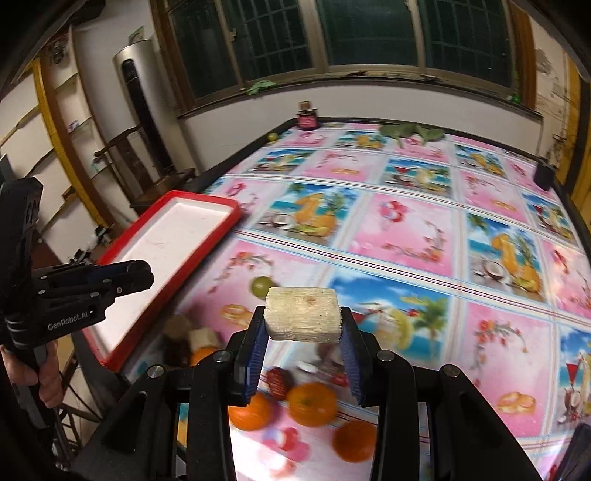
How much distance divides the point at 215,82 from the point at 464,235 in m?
2.06

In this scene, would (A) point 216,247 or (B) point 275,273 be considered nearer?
(B) point 275,273

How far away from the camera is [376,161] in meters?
0.40

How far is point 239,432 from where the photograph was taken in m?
0.14

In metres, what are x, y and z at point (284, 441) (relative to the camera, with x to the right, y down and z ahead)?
(-0.014, 0.146, 0.134)

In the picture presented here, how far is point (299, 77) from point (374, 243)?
1.51m

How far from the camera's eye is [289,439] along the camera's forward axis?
13.4 centimetres

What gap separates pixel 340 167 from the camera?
40.2 centimetres

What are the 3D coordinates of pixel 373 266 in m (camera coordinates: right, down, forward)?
(0.077, 0.012, 0.237)

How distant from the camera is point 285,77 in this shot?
4.101 ft

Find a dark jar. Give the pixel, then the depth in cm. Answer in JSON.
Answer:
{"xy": [307, 118], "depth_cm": 57.7}

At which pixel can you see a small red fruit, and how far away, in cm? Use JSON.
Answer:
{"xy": [278, 381], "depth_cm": 15.5}

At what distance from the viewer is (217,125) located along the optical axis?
1585 millimetres

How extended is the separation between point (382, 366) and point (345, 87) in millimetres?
1435

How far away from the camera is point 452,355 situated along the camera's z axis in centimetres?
15.3

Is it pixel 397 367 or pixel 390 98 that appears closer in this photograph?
pixel 397 367

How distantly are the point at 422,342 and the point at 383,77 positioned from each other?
132.8 cm

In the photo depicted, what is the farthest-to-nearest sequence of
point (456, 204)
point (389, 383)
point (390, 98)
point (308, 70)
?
point (308, 70)
point (390, 98)
point (456, 204)
point (389, 383)

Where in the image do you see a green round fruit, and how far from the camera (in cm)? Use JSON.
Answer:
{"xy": [261, 285], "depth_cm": 22.4}

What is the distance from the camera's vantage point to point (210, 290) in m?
0.26
